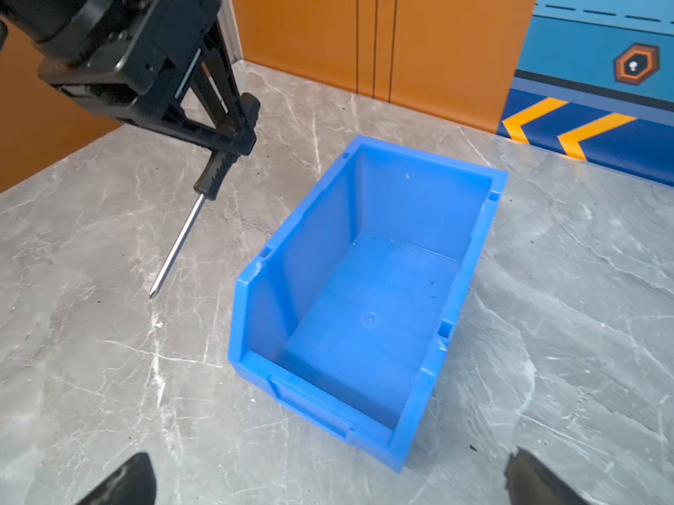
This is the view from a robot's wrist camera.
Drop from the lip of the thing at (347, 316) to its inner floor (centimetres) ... 11
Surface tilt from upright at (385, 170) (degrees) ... 3
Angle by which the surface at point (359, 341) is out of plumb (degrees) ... 90
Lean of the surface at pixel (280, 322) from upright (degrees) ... 1
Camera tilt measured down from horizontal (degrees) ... 47
